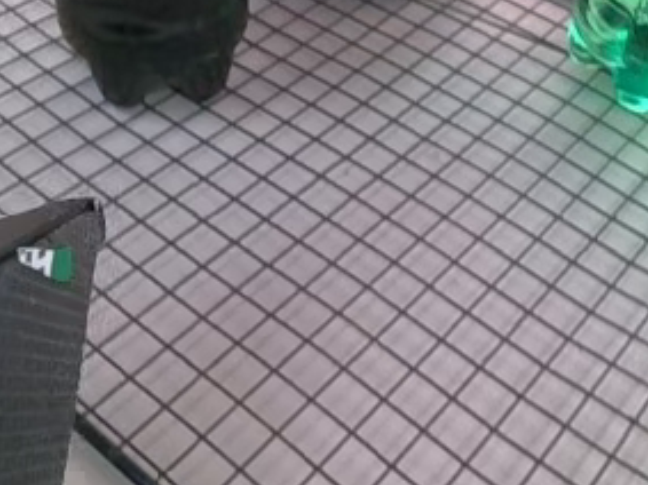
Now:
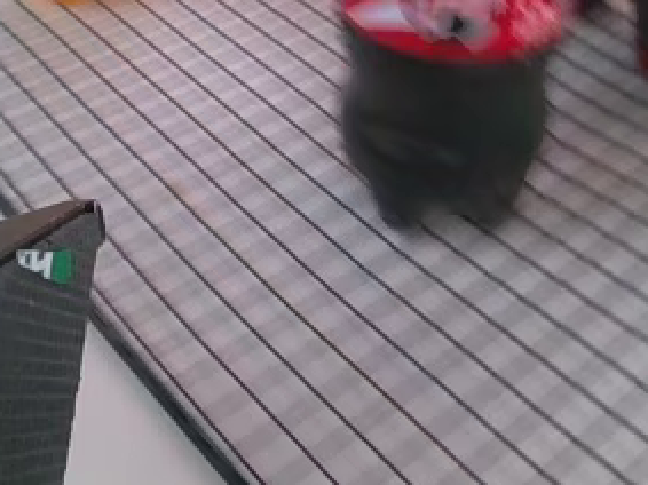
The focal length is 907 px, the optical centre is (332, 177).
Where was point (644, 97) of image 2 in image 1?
out of view
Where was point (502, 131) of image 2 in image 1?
[200, 11]
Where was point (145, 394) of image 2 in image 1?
out of view
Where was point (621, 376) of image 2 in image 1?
[311, 215]
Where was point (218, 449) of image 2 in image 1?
out of view
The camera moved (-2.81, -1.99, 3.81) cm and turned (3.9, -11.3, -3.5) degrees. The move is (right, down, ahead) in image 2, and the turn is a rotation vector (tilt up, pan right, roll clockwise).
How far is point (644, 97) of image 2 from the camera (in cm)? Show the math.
Same point in image 1: out of view, so can't triangulate
Depth by eye ≈ 32.2 cm
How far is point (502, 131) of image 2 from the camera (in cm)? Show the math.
Same point in image 1: (200, 11)
Lens distortion: small
Corrected for the turn = (200, 11) rotated by (-3.9, 11.3, 3.5) degrees = (389, 73)
Shift in x = 389 - 502 = -113 px
Pixels from centre = 389 - 332 = 57 px
Depth = (focal length * move right - pixels from centre * move ahead) / shift = (907 * (-2.81) - 57 * 3.81) / (-113) = (-2548.67 - 217.17) / (-113) = -2765.84 / (-113) = 24.5 cm
